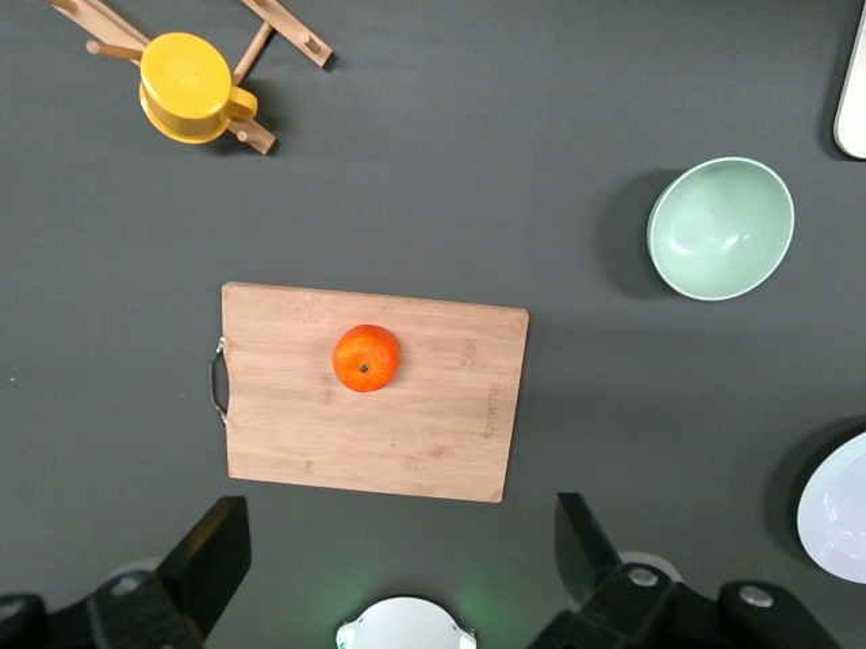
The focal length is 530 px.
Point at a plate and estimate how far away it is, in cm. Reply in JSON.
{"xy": [831, 513], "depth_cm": 61.9}
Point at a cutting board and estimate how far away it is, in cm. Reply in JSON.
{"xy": [430, 433], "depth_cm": 60.5}
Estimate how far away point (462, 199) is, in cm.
54.2
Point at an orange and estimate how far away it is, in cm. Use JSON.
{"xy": [366, 358], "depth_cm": 52.2}
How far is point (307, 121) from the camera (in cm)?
52.5
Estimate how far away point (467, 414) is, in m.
0.597
